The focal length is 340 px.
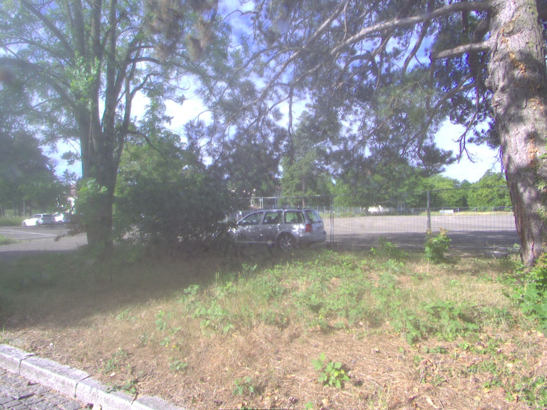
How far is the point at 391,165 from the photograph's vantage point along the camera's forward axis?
1214 cm

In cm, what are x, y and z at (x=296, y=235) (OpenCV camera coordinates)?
(77, 99, 1117)

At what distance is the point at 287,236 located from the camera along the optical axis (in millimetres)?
11325

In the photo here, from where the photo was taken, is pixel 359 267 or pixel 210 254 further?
pixel 210 254

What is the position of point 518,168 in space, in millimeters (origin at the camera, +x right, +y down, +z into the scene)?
(3466, -499, 4933)

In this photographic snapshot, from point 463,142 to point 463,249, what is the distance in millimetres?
4243

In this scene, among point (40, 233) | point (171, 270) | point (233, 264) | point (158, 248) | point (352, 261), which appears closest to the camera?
point (352, 261)

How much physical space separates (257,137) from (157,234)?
11.8ft

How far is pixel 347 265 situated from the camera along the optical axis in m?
6.25

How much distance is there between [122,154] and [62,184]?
491cm

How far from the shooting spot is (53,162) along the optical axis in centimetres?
519

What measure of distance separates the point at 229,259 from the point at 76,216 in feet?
12.7

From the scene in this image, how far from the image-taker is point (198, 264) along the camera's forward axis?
8312 millimetres

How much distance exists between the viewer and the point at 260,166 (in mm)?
10053

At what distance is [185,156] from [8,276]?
6506mm

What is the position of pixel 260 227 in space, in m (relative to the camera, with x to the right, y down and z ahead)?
(-0.48, 0.76, 11.77)

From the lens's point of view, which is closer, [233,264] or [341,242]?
[233,264]

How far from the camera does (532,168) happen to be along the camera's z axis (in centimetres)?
478

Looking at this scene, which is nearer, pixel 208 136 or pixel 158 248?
pixel 208 136

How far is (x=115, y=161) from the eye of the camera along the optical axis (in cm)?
918

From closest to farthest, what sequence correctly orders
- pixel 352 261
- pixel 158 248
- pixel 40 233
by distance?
pixel 352 261, pixel 158 248, pixel 40 233

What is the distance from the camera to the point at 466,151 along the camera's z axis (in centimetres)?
1000

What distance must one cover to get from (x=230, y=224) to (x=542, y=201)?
308 inches
